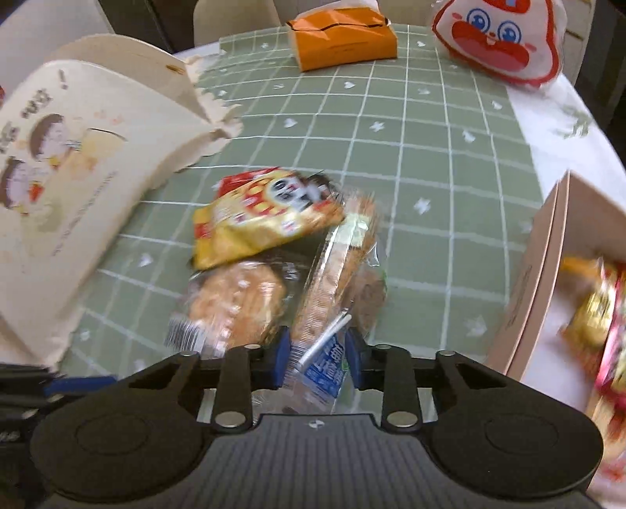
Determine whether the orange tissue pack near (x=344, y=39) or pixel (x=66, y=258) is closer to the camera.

pixel (x=66, y=258)

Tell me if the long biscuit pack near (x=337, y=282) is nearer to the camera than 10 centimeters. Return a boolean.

false

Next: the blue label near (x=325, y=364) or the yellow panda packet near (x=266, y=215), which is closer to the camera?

the blue label

